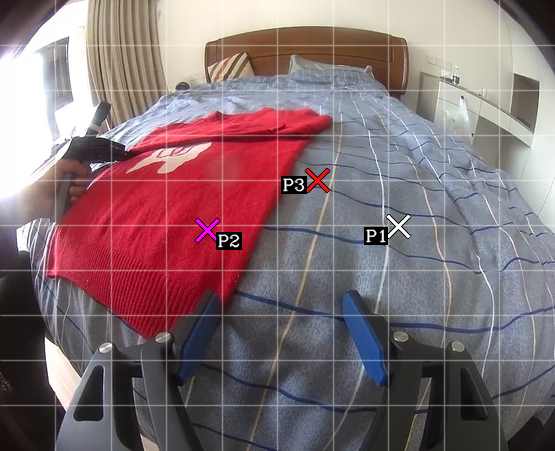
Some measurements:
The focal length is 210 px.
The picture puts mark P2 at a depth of 139 millimetres.
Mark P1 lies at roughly 148 millimetres from the camera.
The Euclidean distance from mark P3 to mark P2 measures 107 millimetres.
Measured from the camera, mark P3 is 186 millimetres away.
